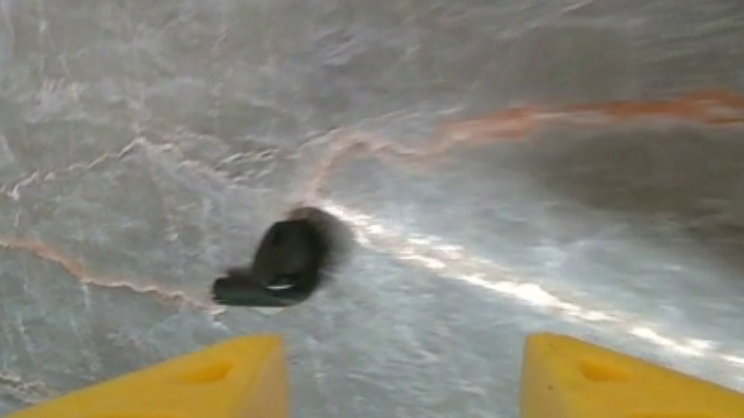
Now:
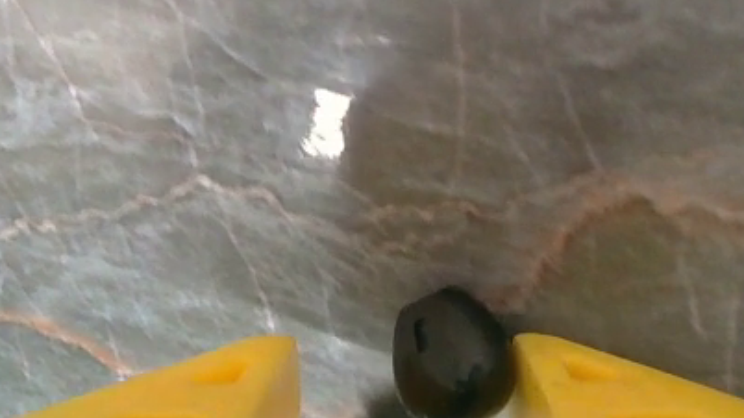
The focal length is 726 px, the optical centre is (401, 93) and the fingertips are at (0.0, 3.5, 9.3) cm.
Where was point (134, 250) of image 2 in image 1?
[99, 189]
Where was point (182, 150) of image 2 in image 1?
[130, 121]
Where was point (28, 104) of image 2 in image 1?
[48, 95]
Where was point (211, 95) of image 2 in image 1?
[148, 86]
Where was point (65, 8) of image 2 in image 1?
[74, 35]
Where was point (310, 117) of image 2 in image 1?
[198, 98]
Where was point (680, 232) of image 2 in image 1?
[380, 162]
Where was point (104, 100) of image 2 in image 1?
[90, 91]
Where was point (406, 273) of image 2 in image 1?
[246, 195]
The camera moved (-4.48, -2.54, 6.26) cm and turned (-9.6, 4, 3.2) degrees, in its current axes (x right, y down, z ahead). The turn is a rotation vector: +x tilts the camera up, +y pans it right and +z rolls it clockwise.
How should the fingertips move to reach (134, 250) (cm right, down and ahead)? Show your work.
Same point in image 1: (99, 189)
Lens distortion: small
With the camera's turn undone = (99, 189) rotated by (9.6, -4, -3.2) degrees = (44, 86)
Shift in y = 86 - 250 = -164 px
Pixels from centre = 86 - 93 = -7 px
Depth = (focal length * move down - pixels from centre * move ahead) / shift = (726 * (-2.54) - (-7) * 6.26) / (-164) = (-1844.04 - (-43.82)) / (-164) = -1800.22 / (-164) = 11.0 cm
Right of the camera = (x - centre x) * depth / focal length = (134 - 401) * 11.0 / 726 = -4.0 cm
Down from the camera = (y - centre y) * depth / focal length = (250 - 93) * 11.0 / 726 = 2.4 cm
Offset = (right, down, depth) - fingertips = (-4.0, 2.4, 11.0) - (0.0, 3.5, 9.3) = (-4.0, -1.1, 1.7) cm
Between the fingers? no
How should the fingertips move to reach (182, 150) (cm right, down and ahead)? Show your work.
Same point in image 1: (130, 121)
Lens distortion: small
With the camera's turn undone = (130, 121) rotated by (9.6, -4, -3.2) degrees = (67, 15)
Shift in y = 15 - 150 = -135 px
Pixels from centre = 15 - 93 = -78 px
Depth = (focal length * move down - pixels from centre * move ahead) / shift = (726 * (-2.54) - (-78) * 6.26) / (-135) = (-1844.04 - (-488.28)) / (-135) = -1355.76 / (-135) = 10.0 cm
Right of the camera = (x - centre x) * depth / focal length = (182 - 401) * 10.0 / 726 = -3.0 cm
Down from the camera = (y - centre y) * depth / focal length = (150 - 93) * 10.0 / 726 = 0.8 cm
Offset = (right, down, depth) - fingertips = (-3.0, 0.8, 10.0) - (0.0, 3.5, 9.3) = (-3.0, -2.7, 0.7) cm
Between the fingers? no
